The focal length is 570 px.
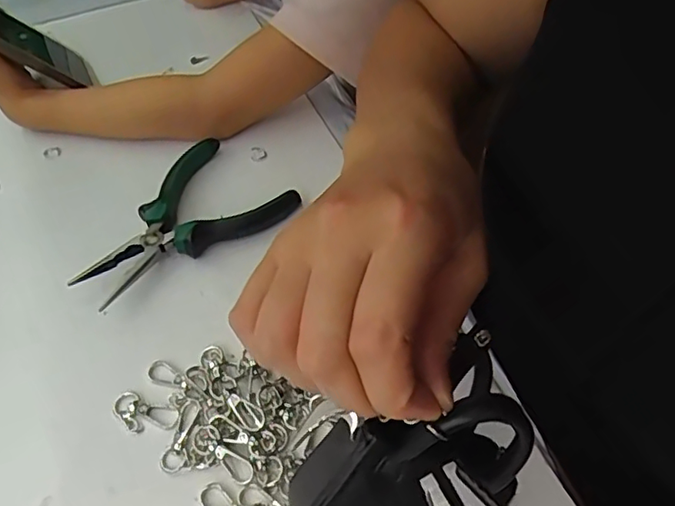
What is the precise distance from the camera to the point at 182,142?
0.47m

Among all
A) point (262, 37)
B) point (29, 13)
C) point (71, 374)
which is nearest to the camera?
point (71, 374)

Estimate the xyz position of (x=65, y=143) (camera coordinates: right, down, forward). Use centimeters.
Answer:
(-22.1, -8.9, 46.4)

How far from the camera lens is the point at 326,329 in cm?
17.6

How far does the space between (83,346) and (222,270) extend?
9.8 centimetres

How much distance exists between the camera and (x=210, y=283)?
1.260 feet

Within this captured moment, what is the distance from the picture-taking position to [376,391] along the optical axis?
17.6 cm

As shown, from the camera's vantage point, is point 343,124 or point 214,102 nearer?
point 214,102

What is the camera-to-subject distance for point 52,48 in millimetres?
536

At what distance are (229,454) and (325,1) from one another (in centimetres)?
32.5

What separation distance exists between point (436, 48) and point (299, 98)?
167 mm

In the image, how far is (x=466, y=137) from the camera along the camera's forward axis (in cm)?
30.2

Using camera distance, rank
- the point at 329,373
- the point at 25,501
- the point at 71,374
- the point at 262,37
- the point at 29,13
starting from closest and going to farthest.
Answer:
the point at 329,373
the point at 25,501
the point at 71,374
the point at 262,37
the point at 29,13

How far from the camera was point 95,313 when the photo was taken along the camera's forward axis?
367 mm

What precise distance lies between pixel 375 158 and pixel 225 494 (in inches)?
7.60

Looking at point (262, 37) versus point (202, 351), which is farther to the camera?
point (262, 37)

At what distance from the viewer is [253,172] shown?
456mm

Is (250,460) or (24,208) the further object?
(24,208)

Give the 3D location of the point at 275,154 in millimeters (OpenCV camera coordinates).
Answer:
(-50, -79, 460)

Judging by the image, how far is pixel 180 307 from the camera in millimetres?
373

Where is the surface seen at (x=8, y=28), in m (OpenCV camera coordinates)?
(-0.295, -0.202, 0.512)

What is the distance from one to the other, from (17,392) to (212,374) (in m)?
0.12

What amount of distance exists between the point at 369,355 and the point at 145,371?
8.45 inches
